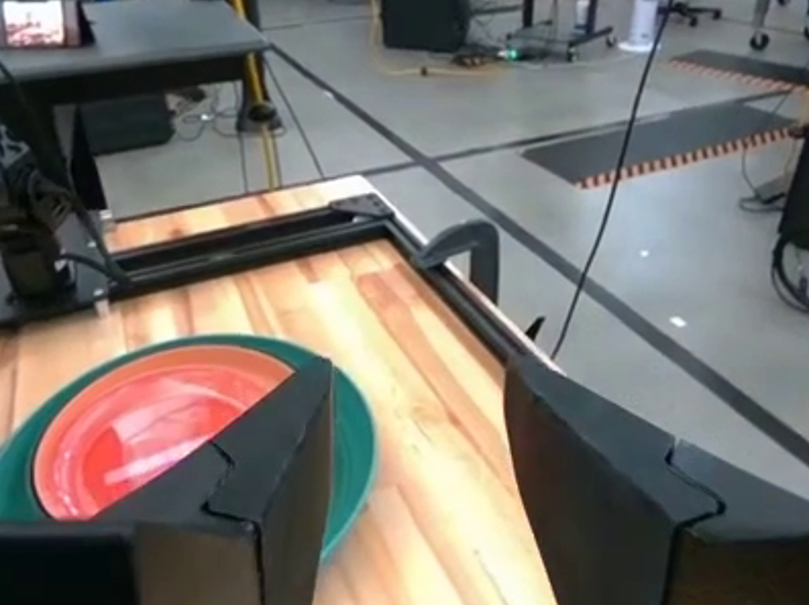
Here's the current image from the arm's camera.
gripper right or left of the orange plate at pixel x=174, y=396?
Right.
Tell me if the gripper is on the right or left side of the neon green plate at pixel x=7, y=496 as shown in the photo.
Right.
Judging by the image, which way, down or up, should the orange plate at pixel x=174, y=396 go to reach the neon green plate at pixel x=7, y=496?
Down.
